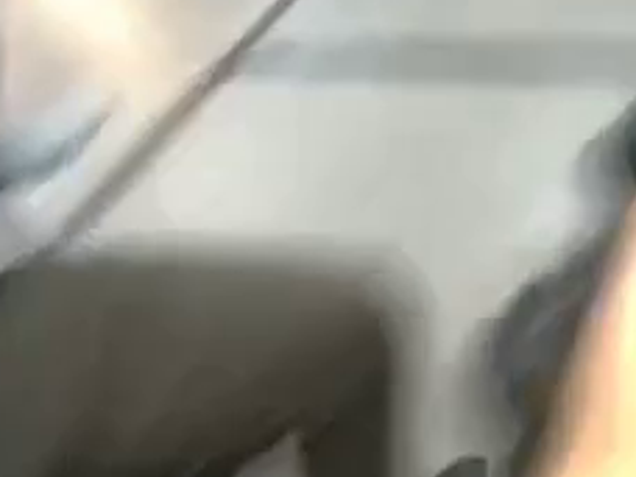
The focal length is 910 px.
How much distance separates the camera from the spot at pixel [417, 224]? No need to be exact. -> About 1.49 meters.
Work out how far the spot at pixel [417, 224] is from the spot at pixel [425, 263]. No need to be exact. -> About 0.10 meters.
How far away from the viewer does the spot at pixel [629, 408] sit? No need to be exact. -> About 0.34 meters.
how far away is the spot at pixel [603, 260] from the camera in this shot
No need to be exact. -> About 0.40 meters.
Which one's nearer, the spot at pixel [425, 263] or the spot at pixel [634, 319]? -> The spot at pixel [634, 319].
